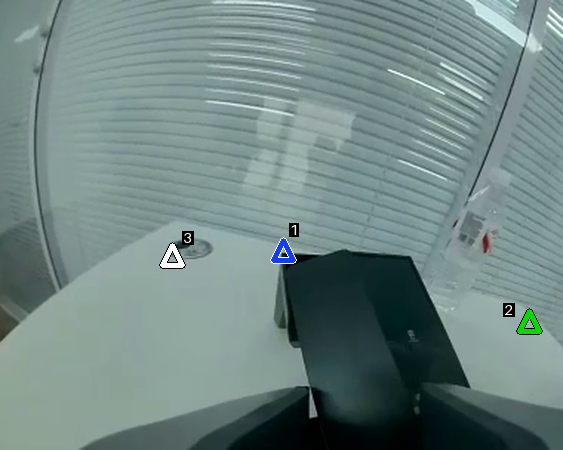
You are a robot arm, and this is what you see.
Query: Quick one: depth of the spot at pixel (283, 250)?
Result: 39.3 cm
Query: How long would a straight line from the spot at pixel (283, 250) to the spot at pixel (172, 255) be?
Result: 17.3 cm
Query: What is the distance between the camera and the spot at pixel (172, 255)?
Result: 32.7 cm
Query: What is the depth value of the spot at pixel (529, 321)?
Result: 24.3 cm
